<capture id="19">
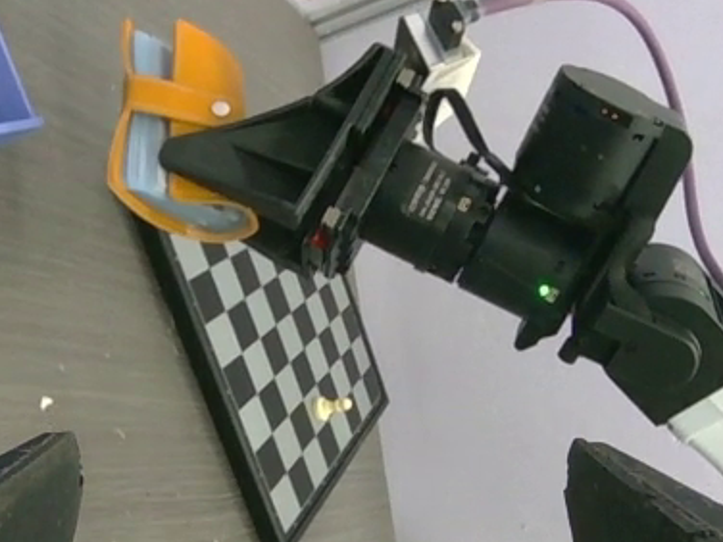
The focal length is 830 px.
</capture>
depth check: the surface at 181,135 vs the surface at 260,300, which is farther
That would be the surface at 260,300.
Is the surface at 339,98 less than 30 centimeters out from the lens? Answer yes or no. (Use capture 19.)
No
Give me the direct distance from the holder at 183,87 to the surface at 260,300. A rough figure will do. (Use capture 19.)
That's roughly 31 centimeters.
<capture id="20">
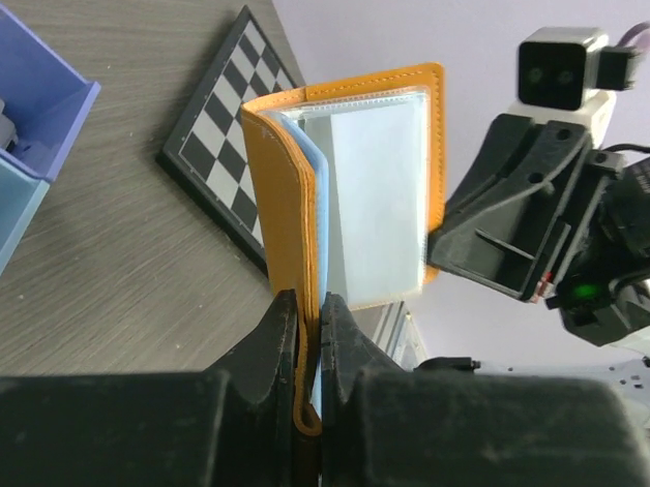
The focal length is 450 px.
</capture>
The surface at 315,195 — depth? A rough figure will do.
It's about 12 centimeters away.
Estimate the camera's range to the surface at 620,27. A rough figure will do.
The depth is 62 centimeters.
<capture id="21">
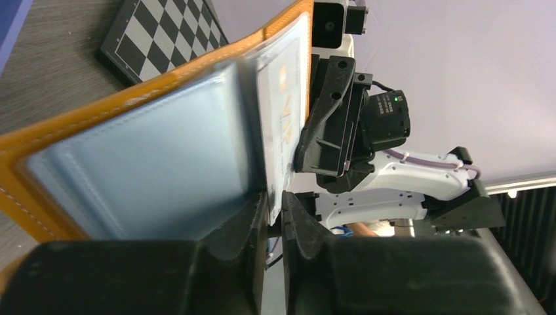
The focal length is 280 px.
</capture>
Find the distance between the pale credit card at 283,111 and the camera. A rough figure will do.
It's about 14 centimeters away.
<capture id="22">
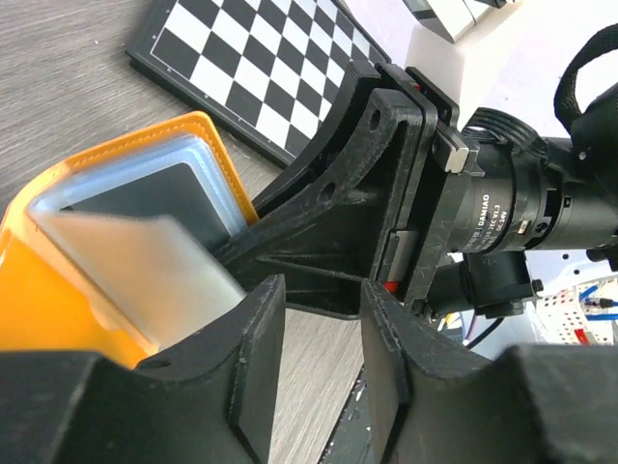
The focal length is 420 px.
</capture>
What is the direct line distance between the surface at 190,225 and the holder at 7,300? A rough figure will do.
Roughly 7 centimeters.
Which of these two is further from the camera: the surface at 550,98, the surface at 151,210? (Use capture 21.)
The surface at 550,98 is the more distant one.
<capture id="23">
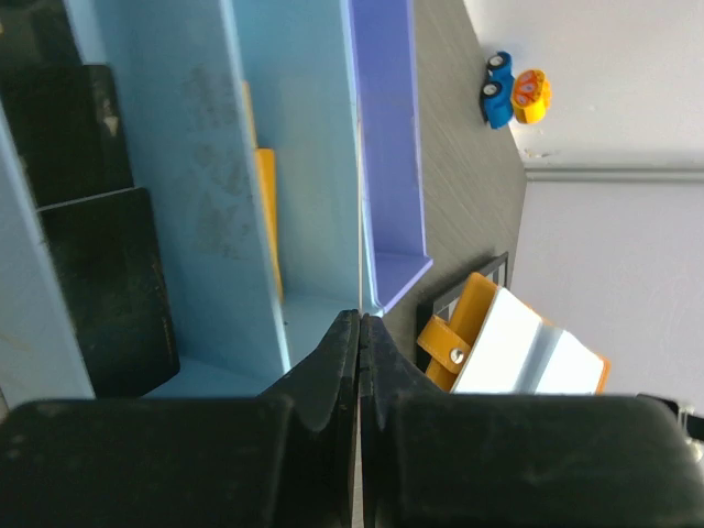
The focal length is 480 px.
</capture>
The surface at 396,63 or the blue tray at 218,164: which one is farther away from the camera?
The surface at 396,63 lies farther out.
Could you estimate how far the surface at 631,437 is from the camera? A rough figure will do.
Somewhere near 3 centimeters.
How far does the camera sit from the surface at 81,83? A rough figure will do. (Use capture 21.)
Estimated at 28 centimeters.
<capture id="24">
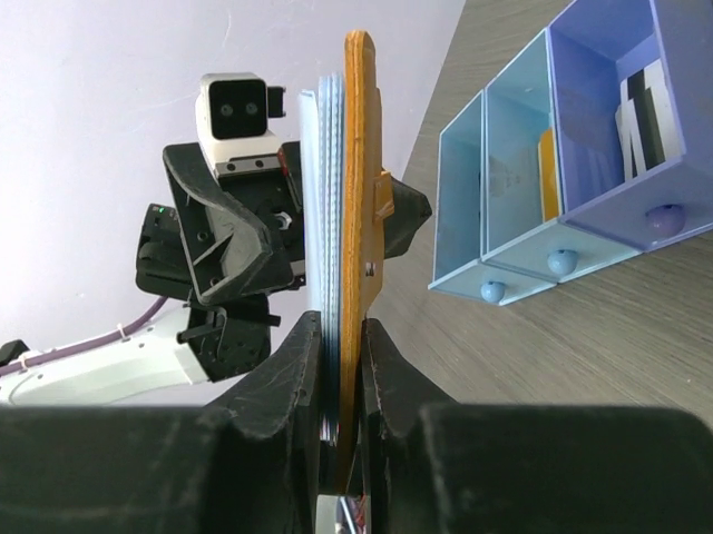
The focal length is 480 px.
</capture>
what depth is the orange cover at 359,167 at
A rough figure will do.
Depth: 10 centimeters.
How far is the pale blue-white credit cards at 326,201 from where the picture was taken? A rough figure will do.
The pale blue-white credit cards at 326,201 sits about 11 centimeters away.
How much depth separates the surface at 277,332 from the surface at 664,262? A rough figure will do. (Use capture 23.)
by 60 centimeters
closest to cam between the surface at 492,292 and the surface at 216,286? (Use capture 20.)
The surface at 216,286, it seems.
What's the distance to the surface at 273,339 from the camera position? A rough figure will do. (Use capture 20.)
That's 10 centimeters.
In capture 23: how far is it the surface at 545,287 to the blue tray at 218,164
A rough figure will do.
Best guess: 81 centimeters.
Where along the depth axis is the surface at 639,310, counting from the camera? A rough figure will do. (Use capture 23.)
Its depth is about 79 centimeters.
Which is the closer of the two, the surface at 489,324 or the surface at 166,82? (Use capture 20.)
The surface at 166,82 is closer.
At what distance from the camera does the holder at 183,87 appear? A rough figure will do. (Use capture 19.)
41 centimeters, roughly.
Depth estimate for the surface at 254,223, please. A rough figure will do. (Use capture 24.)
I'd say 23 centimeters.
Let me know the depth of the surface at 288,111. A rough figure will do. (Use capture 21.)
It's roughly 15 centimeters from the lens.
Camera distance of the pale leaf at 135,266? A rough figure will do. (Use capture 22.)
I'd estimate 17 centimeters.
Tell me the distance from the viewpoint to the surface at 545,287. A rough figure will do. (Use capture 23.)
Close to 87 centimeters.
